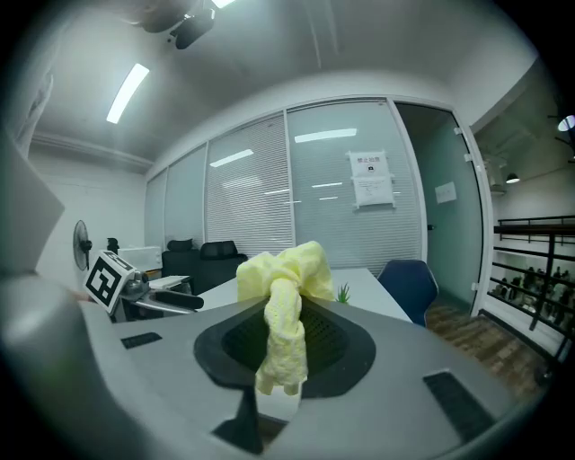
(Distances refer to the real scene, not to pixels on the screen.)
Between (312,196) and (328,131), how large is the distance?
669 mm

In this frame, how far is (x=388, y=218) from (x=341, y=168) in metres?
0.578

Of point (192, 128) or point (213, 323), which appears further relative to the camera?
point (192, 128)

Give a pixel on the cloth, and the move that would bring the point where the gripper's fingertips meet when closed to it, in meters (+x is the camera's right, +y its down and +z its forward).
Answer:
(286, 313), offset (0.007, 0.008, -0.018)

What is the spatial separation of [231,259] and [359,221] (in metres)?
1.188

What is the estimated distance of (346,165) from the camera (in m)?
1.051

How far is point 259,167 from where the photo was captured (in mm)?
1305

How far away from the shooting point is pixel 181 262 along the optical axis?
123.9 cm

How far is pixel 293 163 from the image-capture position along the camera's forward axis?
3.923 feet

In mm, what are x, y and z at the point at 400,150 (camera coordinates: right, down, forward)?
(1024, -701, 891)

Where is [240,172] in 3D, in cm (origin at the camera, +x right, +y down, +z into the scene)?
(-49.6, -62.3, 137.7)

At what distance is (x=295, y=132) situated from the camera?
3.915 ft

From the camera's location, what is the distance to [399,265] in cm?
79.3

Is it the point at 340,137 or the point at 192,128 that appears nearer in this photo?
the point at 340,137

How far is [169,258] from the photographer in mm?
1286

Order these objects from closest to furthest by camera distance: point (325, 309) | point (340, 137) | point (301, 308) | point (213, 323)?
point (213, 323)
point (325, 309)
point (301, 308)
point (340, 137)

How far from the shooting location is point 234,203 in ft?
4.558

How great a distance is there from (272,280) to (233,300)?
66.5cm
